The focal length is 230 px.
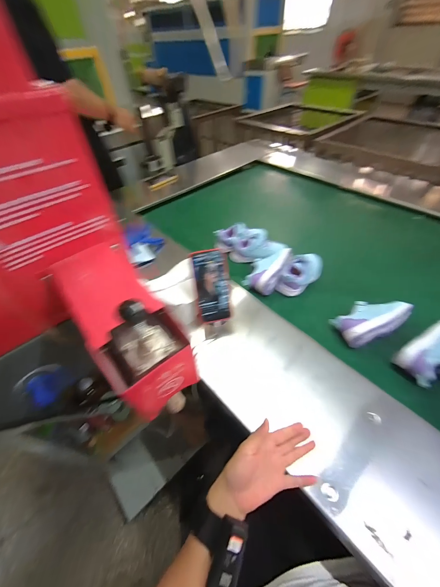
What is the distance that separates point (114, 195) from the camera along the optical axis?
4.046 feet

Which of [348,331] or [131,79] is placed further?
[131,79]

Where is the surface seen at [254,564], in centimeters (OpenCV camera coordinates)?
(6.0, 46.6, 40.0)

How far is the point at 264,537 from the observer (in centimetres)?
41.6

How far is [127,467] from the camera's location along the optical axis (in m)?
0.85

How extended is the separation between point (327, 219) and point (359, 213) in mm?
133

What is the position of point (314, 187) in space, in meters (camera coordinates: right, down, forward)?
(0.448, -0.503, 1.101)

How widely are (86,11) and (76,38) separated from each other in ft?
0.71

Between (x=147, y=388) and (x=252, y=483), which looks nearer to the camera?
(x=147, y=388)

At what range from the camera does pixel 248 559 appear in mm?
405

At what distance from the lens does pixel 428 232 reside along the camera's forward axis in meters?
0.92

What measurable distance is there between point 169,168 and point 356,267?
1195 mm

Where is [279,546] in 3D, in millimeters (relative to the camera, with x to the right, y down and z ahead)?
(103, 440, 404)

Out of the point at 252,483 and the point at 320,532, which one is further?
the point at 320,532

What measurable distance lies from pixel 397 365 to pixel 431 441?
13.9 centimetres

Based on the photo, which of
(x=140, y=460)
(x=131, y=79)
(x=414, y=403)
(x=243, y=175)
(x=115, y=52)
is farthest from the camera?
(x=131, y=79)

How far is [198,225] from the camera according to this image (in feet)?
3.33

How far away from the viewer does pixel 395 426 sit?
41.7cm

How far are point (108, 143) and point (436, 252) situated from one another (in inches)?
61.76

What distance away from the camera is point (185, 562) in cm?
29.9

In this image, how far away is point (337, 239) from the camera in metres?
1.15

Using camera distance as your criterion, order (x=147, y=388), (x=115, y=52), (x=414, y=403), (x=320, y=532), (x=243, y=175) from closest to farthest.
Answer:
(x=147, y=388) < (x=320, y=532) < (x=414, y=403) < (x=243, y=175) < (x=115, y=52)

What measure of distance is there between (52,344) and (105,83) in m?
2.01
